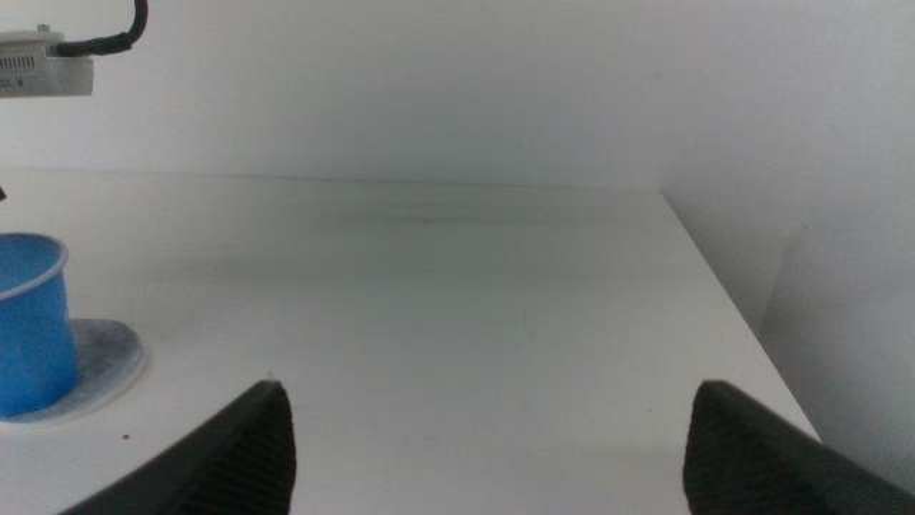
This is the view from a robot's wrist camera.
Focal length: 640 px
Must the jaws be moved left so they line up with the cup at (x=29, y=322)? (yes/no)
yes

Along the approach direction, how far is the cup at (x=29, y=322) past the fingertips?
~7.5 in

